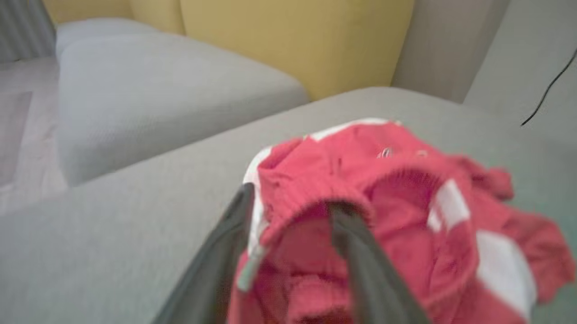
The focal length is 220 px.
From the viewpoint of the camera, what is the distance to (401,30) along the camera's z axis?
0.64 m

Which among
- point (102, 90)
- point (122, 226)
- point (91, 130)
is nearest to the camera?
point (122, 226)

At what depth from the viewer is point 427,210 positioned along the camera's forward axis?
0.435ft

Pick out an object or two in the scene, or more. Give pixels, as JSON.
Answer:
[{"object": "red waistband", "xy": [315, 203]}]

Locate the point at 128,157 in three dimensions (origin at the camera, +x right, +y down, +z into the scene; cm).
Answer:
(-27.8, -2.4, 37.6)

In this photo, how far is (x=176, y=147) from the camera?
420 millimetres

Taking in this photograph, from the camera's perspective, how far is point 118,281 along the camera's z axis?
0.13 m

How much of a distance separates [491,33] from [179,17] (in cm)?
144.5

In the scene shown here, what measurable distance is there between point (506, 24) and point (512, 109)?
0.28 metres

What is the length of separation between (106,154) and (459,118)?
1.961 feet

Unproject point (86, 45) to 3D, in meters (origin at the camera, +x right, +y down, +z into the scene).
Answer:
(-0.780, -0.488, 0.806)

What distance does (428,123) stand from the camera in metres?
0.33

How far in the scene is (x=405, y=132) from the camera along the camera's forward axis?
0.789 ft

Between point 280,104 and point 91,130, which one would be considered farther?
point 280,104

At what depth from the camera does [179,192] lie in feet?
0.64

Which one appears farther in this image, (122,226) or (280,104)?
(280,104)

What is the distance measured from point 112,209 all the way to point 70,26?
2.00 m

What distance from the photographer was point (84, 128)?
362mm
